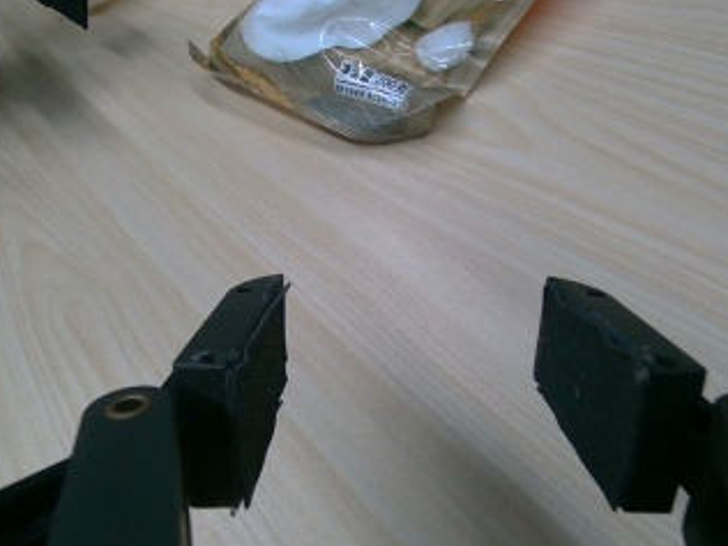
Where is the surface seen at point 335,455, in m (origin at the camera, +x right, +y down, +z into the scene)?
(-0.008, 0.052, 0.142)

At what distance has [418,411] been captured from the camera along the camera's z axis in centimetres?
14.4

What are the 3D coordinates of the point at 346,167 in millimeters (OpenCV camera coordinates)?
(-7, -43, 206)

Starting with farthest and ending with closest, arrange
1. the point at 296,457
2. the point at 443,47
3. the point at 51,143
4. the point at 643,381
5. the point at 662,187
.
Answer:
the point at 51,143
the point at 443,47
the point at 662,187
the point at 296,457
the point at 643,381

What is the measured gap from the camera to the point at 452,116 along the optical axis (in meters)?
0.208

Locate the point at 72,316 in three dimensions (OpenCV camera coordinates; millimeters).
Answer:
(-114, 17, 195)

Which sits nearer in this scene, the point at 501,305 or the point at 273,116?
the point at 501,305

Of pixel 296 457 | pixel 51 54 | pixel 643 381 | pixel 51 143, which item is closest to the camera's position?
pixel 643 381

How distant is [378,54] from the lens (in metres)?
0.211

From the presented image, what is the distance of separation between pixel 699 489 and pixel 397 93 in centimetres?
16.9

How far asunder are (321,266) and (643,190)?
0.371 feet

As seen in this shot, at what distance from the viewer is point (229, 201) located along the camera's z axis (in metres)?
0.211

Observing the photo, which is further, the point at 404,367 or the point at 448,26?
the point at 448,26

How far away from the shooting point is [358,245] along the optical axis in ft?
0.597

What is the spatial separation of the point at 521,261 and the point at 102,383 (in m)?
0.149

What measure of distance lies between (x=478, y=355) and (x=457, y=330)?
0.010 metres

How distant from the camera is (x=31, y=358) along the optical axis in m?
0.188

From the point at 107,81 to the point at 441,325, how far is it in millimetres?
255

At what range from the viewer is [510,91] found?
8.24 inches

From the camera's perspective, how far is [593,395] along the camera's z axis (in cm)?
8.0

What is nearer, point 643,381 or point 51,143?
point 643,381

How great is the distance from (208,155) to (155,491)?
202 mm

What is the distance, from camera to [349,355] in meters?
0.159
